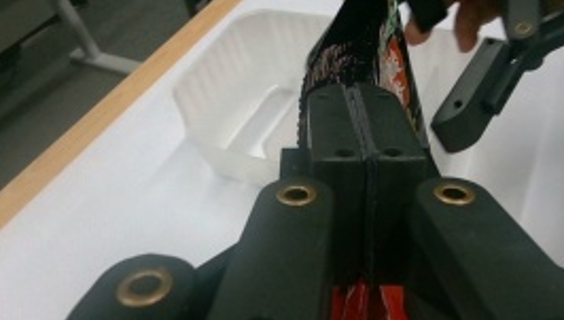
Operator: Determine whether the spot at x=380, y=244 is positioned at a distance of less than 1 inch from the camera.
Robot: nope
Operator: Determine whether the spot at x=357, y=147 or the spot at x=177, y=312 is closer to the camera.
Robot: the spot at x=177, y=312
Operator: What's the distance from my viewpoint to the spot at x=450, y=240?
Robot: about 2.5 inches
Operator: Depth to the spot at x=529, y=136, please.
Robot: about 15.0 inches
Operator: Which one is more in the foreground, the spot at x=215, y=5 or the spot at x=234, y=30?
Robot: the spot at x=234, y=30
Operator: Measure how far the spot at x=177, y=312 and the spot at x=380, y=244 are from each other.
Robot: about 1.7 inches
